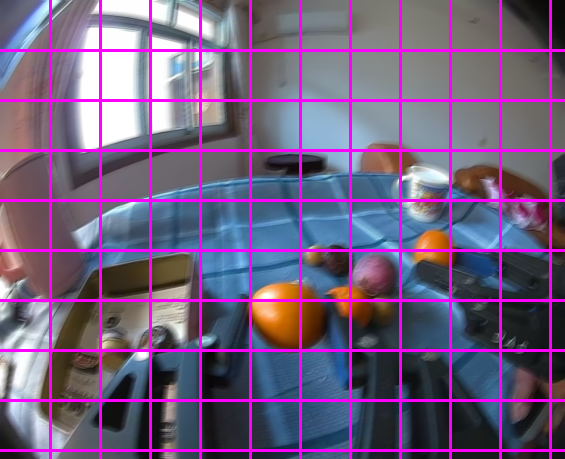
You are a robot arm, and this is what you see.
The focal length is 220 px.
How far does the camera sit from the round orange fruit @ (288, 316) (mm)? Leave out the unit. 92
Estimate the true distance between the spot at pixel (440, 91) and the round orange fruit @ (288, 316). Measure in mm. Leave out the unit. 2993
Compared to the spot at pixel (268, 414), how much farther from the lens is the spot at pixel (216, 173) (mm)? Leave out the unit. 1832
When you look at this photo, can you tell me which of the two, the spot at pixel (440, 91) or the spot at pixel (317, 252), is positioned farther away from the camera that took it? spot at pixel (440, 91)
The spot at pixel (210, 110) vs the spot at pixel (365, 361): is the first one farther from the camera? Yep.
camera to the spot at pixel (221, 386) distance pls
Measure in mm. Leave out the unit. 65
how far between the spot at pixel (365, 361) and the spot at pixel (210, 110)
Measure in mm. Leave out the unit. 2508
